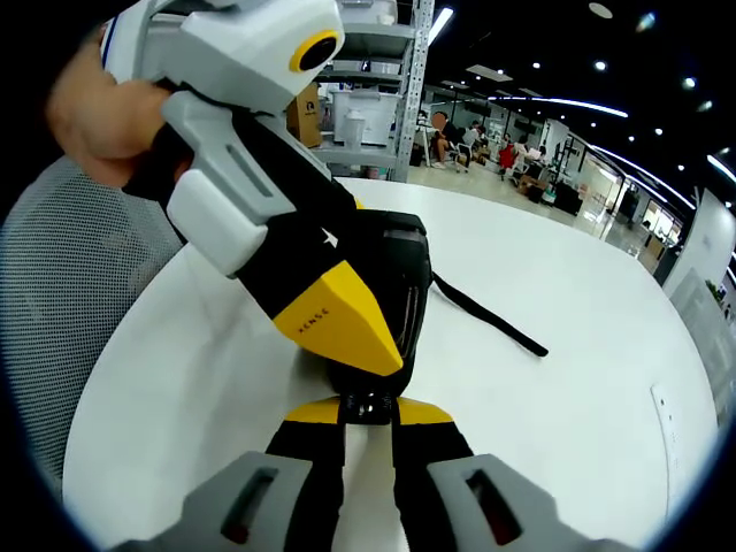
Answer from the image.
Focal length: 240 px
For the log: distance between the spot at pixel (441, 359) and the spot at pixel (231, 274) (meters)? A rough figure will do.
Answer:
Around 0.14 m, point to point.
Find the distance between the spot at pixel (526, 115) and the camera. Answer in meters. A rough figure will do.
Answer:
4.16 m or so.
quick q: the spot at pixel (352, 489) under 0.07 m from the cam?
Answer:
no
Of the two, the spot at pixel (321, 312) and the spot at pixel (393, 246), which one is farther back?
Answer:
That would be the spot at pixel (393, 246).
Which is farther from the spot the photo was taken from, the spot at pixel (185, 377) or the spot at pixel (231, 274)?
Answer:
It would be the spot at pixel (185, 377).
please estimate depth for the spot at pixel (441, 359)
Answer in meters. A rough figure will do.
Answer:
0.16 m from the camera.
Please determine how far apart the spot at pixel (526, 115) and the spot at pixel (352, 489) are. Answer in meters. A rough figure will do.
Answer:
roughly 7.16 m
